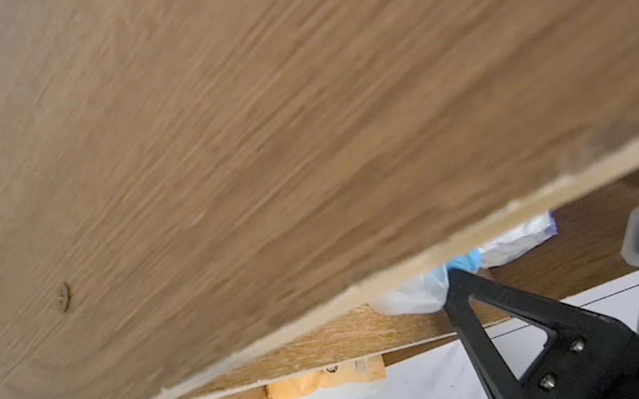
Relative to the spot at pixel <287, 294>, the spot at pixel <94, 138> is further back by 0.05 m.
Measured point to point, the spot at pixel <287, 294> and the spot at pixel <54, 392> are 0.09 m apart.
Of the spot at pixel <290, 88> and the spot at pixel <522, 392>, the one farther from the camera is the spot at pixel <522, 392>.
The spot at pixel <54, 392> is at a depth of 0.12 m.
